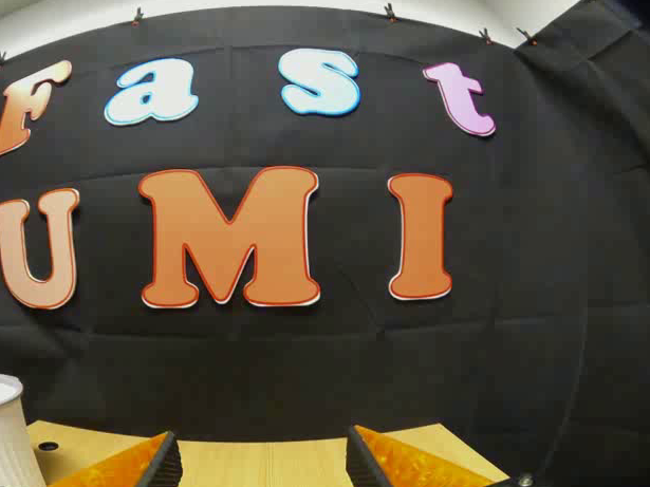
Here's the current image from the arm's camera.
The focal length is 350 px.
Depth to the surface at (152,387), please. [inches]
around 21.4 in

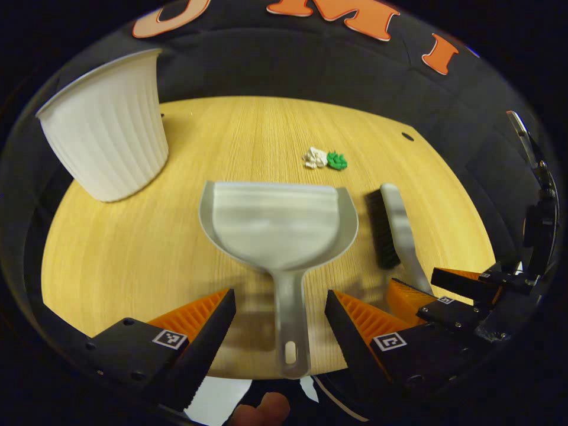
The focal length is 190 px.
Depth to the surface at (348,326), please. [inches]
around 3.9 in

